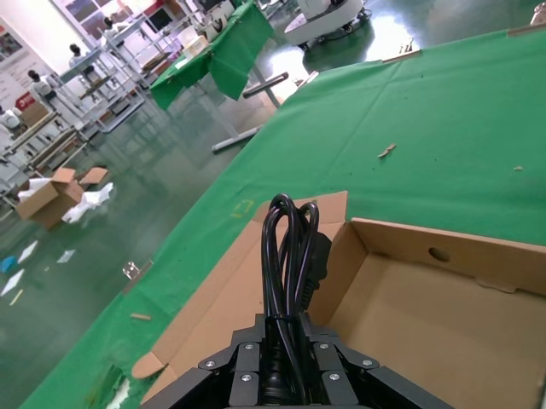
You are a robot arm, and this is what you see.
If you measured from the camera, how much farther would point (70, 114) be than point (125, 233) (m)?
approximately 3.9 m
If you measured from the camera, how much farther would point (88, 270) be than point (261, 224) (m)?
approximately 2.1 m
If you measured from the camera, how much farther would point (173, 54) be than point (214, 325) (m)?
approximately 6.8 m
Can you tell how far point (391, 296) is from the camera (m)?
approximately 0.3 m
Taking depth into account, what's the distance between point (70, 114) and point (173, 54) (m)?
approximately 2.5 m
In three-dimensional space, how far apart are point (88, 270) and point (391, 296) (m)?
approximately 2.8 m
